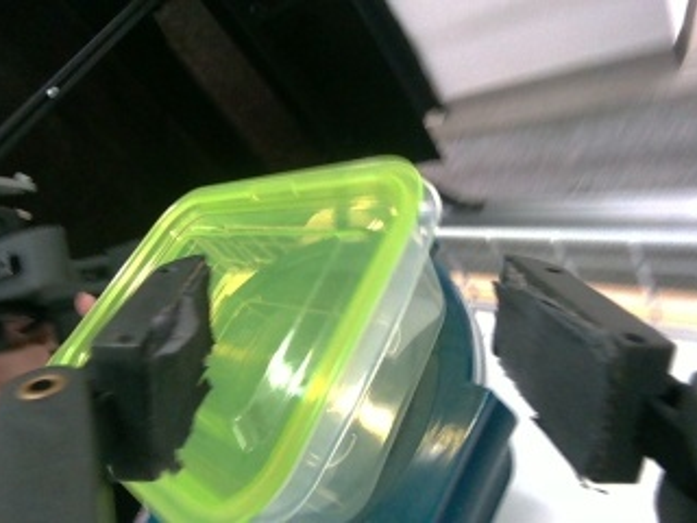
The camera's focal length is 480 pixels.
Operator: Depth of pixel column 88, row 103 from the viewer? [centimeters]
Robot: 106.2 centimeters.
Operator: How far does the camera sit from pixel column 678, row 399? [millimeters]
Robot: 72 millimeters.
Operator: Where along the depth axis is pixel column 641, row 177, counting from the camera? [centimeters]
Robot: 132.1 centimeters.
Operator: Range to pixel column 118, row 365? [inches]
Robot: 2.5 inches.
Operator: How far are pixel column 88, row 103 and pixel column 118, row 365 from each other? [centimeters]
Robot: 121.7 centimeters.
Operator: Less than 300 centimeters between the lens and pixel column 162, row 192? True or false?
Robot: True.
